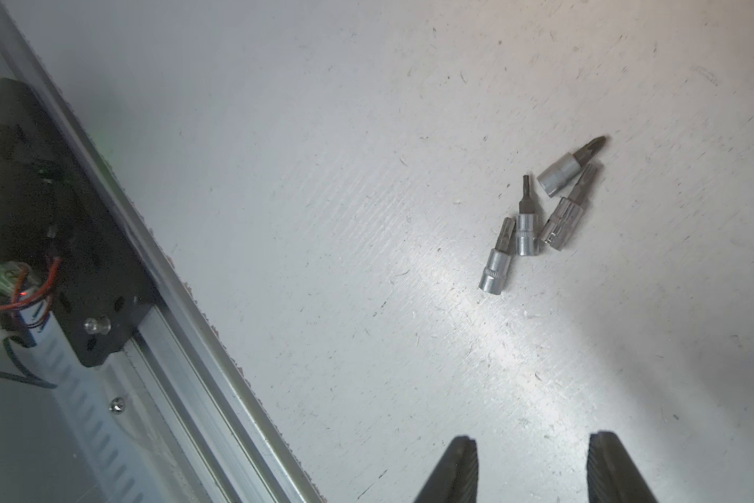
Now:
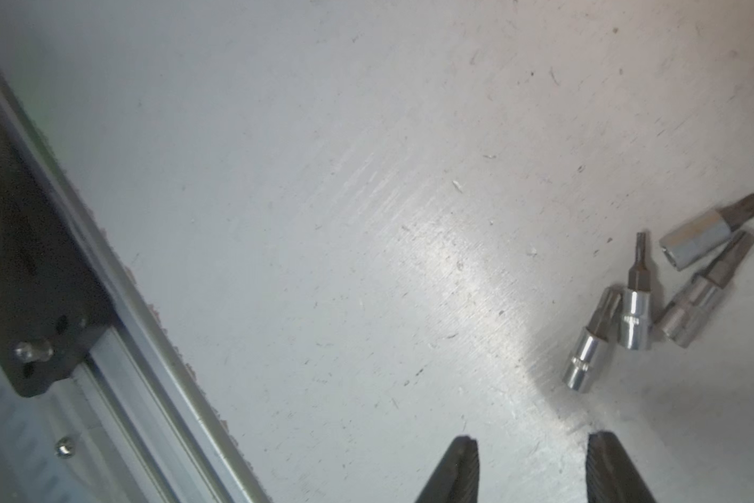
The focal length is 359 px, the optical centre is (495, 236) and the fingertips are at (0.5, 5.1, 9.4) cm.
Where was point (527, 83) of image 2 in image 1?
[445, 84]
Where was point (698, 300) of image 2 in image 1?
[564, 215]
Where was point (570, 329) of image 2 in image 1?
[485, 252]
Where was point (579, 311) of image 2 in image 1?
[491, 239]
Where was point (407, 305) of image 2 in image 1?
[373, 254]
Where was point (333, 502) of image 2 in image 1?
[323, 421]
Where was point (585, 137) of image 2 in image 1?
[486, 116]
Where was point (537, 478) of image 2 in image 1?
[472, 374]
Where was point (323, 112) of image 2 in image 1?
[310, 121]
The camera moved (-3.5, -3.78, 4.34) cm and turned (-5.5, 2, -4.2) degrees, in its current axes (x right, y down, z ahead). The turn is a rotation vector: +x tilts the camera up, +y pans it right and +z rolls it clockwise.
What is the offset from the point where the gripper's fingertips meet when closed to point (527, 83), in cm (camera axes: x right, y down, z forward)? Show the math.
In image 1: (445, 84)
Lens distortion: small
Without the rotation = (445, 84) rotated by (5.5, -2, 4.2) degrees = (443, 37)
Parallax in x = 443 - 527 = -84 px
Pixels from centre = 443 - 495 = -52 px
Depth = (focal length × move right - pixels from centre × move ahead) / parallax = (359 × (-3.5) - (-52) × 4.34) / (-84) = (-1256.5 - (-225.68)) / (-84) = -1030.82 / (-84) = 12.3 cm
Right of the camera ≈ 1.1 cm
Down from the camera ≈ -4.9 cm
From the fingertips = (right, down, depth) - fingertips = (1.1, -4.9, 12.3) - (0.5, 5.1, 9.4) = (0.6, -10.0, 2.9) cm
Between the fingers? no
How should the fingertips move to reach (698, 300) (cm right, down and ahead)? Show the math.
In image 1: (564, 215)
Lens distortion: small
Without the rotation = (564, 215) rotated by (5.5, -2, 4.2) degrees = (554, 185)
Parallax in x = 554 - 698 = -144 px
Pixels from centre = 554 - 495 = 59 px
Depth = (focal length × move right - pixels from centre × move ahead) / parallax = (359 × (-3.5) - 59 × 4.34) / (-144) = (-1256.5 - 256.06) / (-144) = -1512.56 / (-144) = 10.5 cm
Right of the camera = (x - centre x) × depth / focal length = (698 - 495) × 10.5 / 359 = 5.9 cm
Down from the camera = (y - centre y) × depth / focal length = (300 - 236) × 10.5 / 359 = 1.9 cm
From the fingertips = (right, down, depth) - fingertips = (5.9, 1.9, 10.5) - (0.5, 5.1, 9.4) = (5.4, -3.2, 1.1) cm
Between the fingers? no
